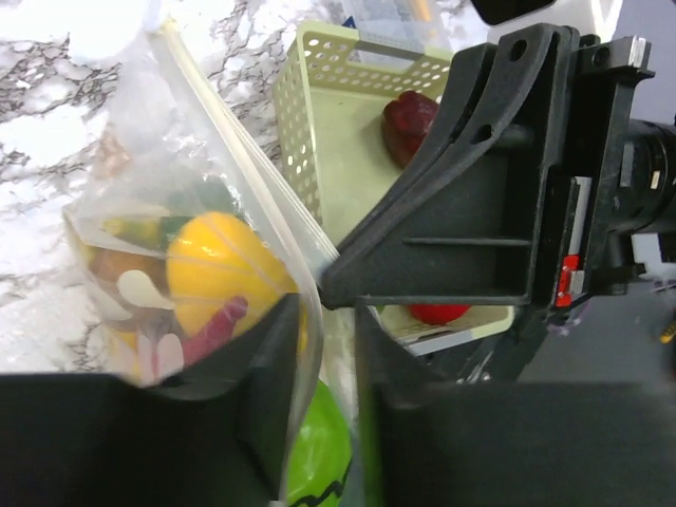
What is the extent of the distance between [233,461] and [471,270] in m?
0.12

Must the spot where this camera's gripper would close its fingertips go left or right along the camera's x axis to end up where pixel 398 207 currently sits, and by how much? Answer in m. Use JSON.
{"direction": "right", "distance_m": 0.027}

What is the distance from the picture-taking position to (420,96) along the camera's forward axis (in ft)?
1.41

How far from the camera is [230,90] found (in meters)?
0.39

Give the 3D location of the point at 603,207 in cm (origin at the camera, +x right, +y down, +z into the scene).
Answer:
(9.6, -1.9, 15.0)

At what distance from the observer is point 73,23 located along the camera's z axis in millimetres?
333

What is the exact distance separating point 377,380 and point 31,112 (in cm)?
36.2

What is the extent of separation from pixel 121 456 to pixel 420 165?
5.69 inches

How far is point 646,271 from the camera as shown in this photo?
17.01 inches

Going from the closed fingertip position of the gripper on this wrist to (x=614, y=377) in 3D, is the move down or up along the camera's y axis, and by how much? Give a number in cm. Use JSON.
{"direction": "down", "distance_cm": 17.1}

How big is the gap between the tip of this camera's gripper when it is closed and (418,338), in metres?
0.26

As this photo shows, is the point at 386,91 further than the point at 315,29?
Yes

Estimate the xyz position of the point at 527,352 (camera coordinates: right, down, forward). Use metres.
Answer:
(0.252, 0.126, 0.554)

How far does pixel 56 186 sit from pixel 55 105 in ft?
0.21

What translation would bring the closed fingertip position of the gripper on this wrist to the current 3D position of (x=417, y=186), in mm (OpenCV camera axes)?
(34, -45, 2)

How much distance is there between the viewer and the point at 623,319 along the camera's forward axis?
0.69 meters

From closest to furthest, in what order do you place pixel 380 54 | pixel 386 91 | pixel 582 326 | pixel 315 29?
pixel 315 29
pixel 380 54
pixel 386 91
pixel 582 326

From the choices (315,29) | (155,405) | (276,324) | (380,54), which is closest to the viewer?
(155,405)

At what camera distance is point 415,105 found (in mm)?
424

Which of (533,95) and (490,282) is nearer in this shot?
(533,95)

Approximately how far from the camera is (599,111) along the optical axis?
0.15 m

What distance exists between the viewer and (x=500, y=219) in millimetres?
164

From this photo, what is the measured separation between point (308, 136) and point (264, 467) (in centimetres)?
29.3

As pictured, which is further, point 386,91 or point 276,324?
point 386,91

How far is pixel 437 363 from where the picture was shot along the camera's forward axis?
480mm

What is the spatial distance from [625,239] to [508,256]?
366 mm

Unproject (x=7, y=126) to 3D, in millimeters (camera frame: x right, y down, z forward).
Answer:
(-245, -98, 302)
